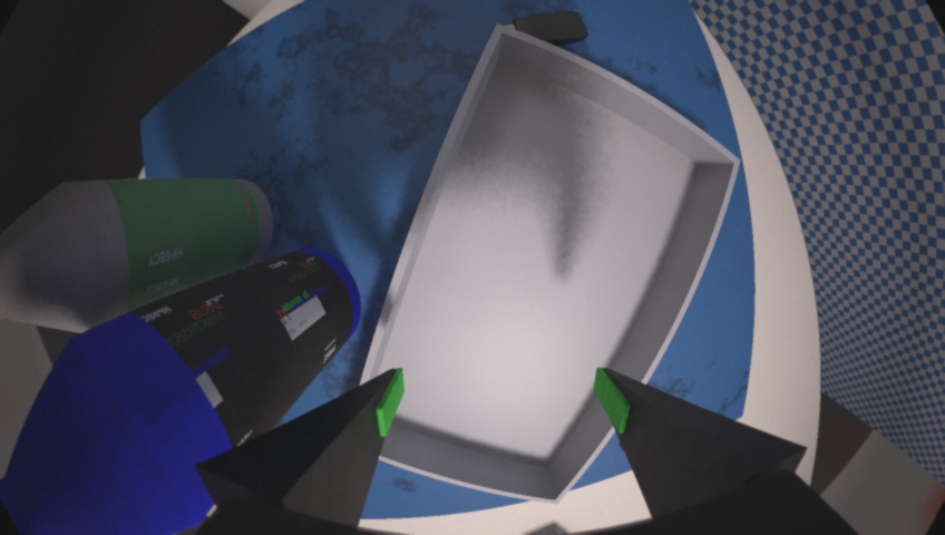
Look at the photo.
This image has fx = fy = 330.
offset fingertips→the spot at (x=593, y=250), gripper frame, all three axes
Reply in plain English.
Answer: Roughly 5.7 cm to the right, 5.1 cm up and 5.8 cm forward.
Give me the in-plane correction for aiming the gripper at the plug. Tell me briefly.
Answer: Correction is 3.3 cm to the right and 18.1 cm up.
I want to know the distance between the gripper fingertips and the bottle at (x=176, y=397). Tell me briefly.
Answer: About 11.8 cm.
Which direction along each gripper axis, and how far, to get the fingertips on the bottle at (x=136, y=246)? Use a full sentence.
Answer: The fingertips need to go 14.0 cm to the left, 6.4 cm up and 4.8 cm back.
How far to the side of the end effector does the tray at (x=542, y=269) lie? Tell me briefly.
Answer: It's 2.6 cm to the right.
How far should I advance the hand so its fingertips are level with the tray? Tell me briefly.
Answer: 5.8 cm along the approach axis.
